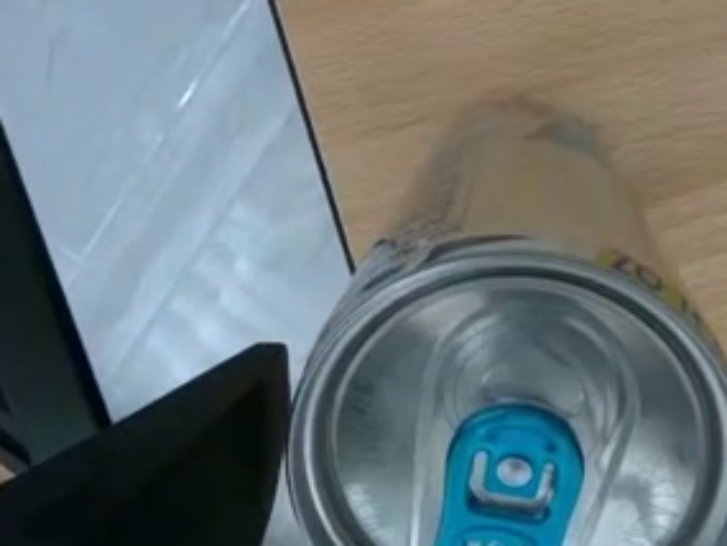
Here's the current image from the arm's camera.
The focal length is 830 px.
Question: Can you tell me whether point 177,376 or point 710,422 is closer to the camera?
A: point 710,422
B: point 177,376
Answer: A

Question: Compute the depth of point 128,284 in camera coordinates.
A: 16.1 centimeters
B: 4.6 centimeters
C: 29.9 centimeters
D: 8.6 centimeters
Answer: C

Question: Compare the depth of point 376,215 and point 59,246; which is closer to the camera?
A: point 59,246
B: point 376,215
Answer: B

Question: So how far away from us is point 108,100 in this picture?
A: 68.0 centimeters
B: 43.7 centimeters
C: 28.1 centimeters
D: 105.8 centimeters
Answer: C

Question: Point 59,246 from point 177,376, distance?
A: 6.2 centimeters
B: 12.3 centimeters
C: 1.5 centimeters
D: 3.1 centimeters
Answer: A

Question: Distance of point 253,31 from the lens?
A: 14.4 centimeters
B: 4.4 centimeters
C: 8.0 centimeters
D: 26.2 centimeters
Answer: D

